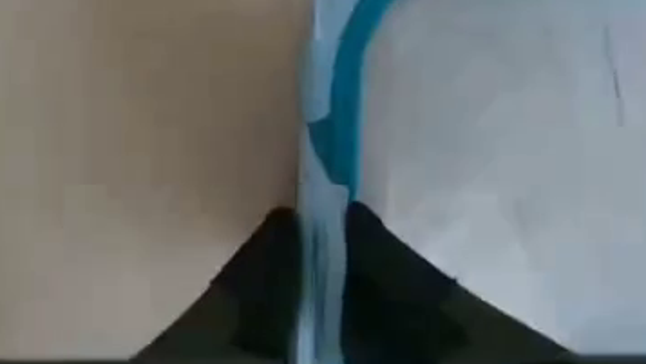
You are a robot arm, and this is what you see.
What's nearer the camera in this picture, the spot at column 605, row 73 or the spot at column 435, row 328?
spot at column 435, row 328
What's nearer the camera in this picture, the spot at column 85, row 227 or the spot at column 547, row 131?
spot at column 85, row 227
What's nearer the camera in this picture, the spot at column 536, row 232 or the spot at column 370, row 2?
spot at column 370, row 2
Estimate how far from the lens the spot at column 473, row 28 is. Answer in inches.
4.3
Not the pixel distance, the real one: how far is the spot at column 547, row 131 from the spot at column 473, row 28 (inches)?
1.1
distance the spot at column 370, row 2 and the spot at column 85, row 227
Answer in inches.
2.5
